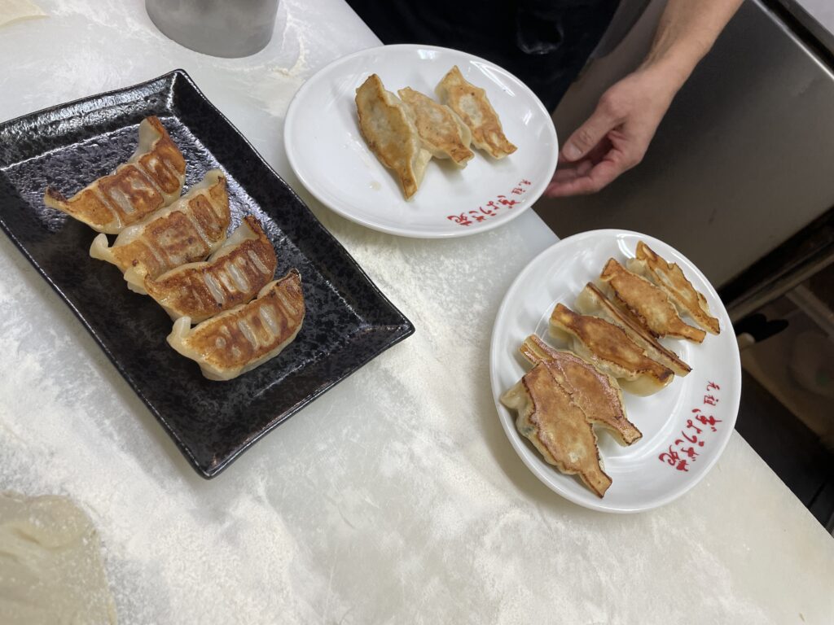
Prompt: what's the real distance the white round plate at (652, 413) to the gyoza dumpling at (214, 277)
Report lengths in centimeters.
Response: 30.5

Prompt: how wide would u say the white round plate at (652, 413) is
Report lengths in centimeters.
Response: 18.7

